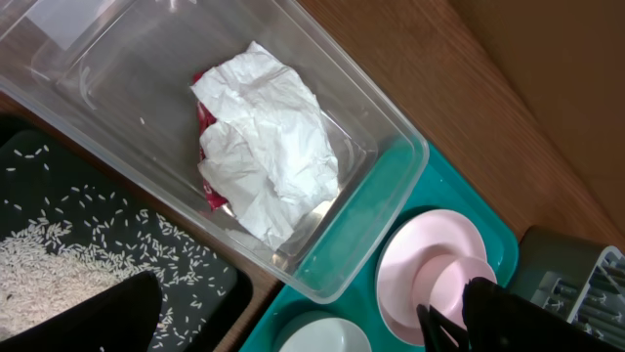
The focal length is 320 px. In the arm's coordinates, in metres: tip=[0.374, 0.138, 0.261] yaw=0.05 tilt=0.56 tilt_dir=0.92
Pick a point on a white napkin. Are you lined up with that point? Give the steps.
White napkin: at (268, 166)
Going straight down, the gripper lands at: (226, 203)
Offset right in the image ≈ 0.038 m
Offset up in the image ≈ 0.035 m
Image right, in the arm's axes = (cos(yaw), sin(yaw)) = (cos(0.05), sin(0.05)) = (0.999, 0.050)
Image up, in the arm's axes = (-sin(yaw), cos(yaw)) = (-0.050, 0.999)
Move = offset right × image right + offset up × image up = 0.038 × (0.999, 0.050) + 0.035 × (-0.050, 0.999) = (0.036, 0.037) m
Goal = tip + move = (0.374, 0.138) + (0.036, 0.037) = (0.410, 0.175) m
Distance to move = √(0.036² + 0.037²) = 0.052 m
Lined up (within 0.02 m)? 0.052 ≥ 0.02, so no
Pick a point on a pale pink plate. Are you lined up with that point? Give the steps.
Pale pink plate: at (439, 234)
Going straight down, the gripper lands at: (226, 203)
Offset right in the image ≈ 0.293 m
Offset up in the image ≈ -0.059 m
Image right, in the arm's axes = (cos(yaw), sin(yaw)) = (cos(0.05), sin(0.05)) = (0.999, 0.050)
Image up, in the arm's axes = (-sin(yaw), cos(yaw)) = (-0.050, 0.999)
Move = offset right × image right + offset up × image up = 0.293 × (0.999, 0.050) + (-0.059) × (-0.050, 0.999) = (0.296, -0.044) m
Goal = tip + move = (0.374, 0.138) + (0.296, -0.044) = (0.670, 0.094) m
Distance to move = √(0.296² + (-0.044)²) = 0.299 m
Lined up (within 0.02 m)? 0.299 ≥ 0.02, so no
